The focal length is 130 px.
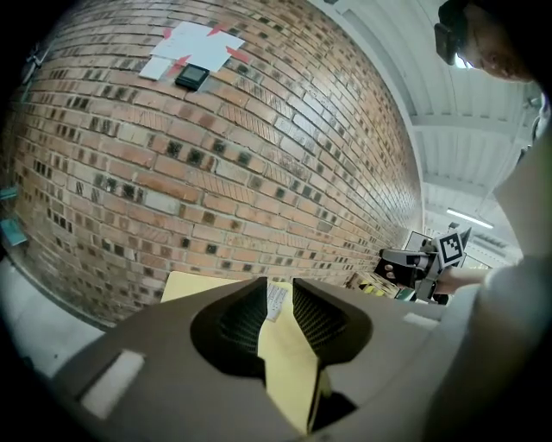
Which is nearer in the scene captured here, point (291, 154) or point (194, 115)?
point (194, 115)

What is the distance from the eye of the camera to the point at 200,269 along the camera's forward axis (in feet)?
1.540

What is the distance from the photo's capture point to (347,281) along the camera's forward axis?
1.087 meters

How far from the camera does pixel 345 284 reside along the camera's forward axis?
1.093m

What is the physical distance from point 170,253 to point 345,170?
0.890m

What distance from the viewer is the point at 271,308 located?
16.40 inches

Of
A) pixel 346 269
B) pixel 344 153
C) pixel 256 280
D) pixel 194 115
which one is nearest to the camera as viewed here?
pixel 256 280

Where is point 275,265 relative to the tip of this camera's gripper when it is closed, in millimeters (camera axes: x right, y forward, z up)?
(-15, 518, -178)

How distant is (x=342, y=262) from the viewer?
0.912m

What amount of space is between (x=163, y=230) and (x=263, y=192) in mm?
389

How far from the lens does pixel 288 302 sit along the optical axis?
54.5cm

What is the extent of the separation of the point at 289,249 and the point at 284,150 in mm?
449

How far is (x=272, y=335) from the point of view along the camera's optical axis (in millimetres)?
349

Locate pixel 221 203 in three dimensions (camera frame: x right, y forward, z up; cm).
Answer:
(-19.5, 43.2, 5.6)

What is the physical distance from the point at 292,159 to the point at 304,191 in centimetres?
14.6

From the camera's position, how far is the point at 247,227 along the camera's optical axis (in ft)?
1.651

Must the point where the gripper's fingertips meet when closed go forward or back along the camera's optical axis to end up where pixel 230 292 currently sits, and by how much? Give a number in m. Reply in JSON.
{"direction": "back", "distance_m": 0.039}

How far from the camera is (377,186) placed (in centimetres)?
82.4

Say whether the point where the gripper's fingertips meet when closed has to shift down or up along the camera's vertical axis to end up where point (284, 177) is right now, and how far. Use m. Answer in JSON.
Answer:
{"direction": "up", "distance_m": 0.219}

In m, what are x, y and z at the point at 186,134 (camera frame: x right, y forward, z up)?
(-0.280, 0.313, 0.264)

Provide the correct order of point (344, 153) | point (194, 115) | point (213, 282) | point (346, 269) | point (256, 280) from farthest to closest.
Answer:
point (346, 269)
point (344, 153)
point (213, 282)
point (194, 115)
point (256, 280)

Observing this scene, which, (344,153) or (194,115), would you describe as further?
(344,153)

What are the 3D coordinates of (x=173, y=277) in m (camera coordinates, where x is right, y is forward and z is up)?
(-0.386, 0.388, -0.218)

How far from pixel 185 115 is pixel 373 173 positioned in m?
1.052

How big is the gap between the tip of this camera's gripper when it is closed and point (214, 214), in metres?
0.403

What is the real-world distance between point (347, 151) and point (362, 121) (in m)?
0.262
